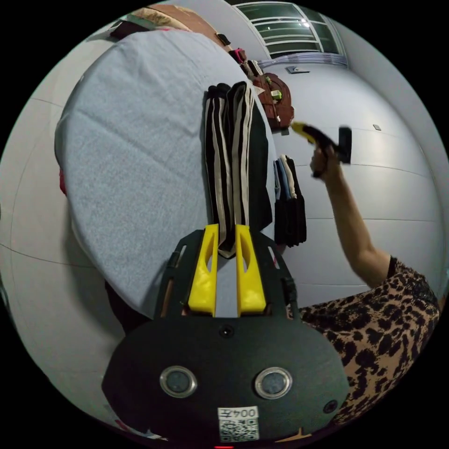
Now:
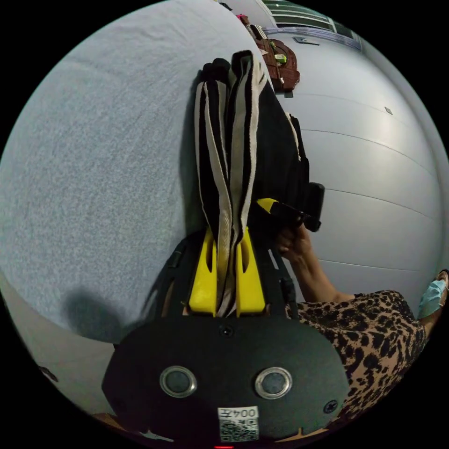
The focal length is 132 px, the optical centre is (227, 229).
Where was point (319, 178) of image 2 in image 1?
[316, 210]
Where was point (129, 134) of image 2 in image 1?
[195, 217]
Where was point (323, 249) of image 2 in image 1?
[324, 275]
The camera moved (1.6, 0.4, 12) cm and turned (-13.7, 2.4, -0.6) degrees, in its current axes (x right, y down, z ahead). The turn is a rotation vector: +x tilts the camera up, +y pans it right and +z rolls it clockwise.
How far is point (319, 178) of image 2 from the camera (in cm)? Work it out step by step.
Match in image 1: (316, 210)
Lens distortion: too large to triangulate
Depth ≈ 87.2 cm
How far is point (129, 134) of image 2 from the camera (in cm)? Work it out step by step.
Match in image 1: (195, 217)
Lens distortion: too large to triangulate
Depth ≈ 6.6 cm
